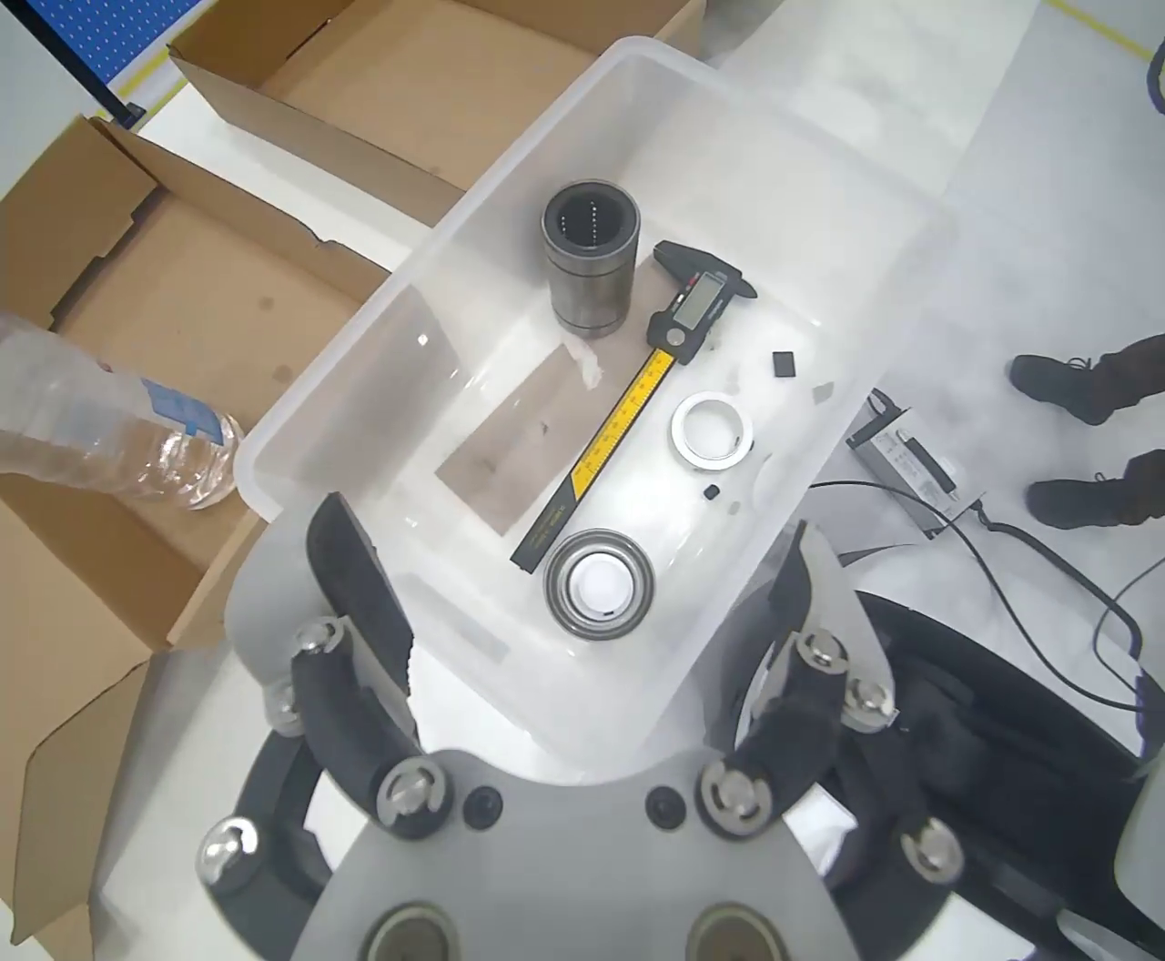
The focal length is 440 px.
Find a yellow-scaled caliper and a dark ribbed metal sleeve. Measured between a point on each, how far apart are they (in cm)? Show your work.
Yellow-scaled caliper: pixel (637, 400), depth ≈ 26.8 cm
Dark ribbed metal sleeve: pixel (591, 259), depth ≈ 21.4 cm
Gap across the image ≈ 6.6 cm
Depth gap = 26.8 − 21.4 = 5.4 cm
Straight-line distance = √(gap across the image² + depth gap²) = √(6.6² + 5.4²) = 8.5 cm
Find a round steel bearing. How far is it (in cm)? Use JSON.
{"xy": [597, 582], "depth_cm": 25.1}
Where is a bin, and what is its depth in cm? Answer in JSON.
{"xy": [783, 128], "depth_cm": 20.2}
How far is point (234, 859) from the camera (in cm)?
6.2
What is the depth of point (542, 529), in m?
0.258
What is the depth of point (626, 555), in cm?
25.2
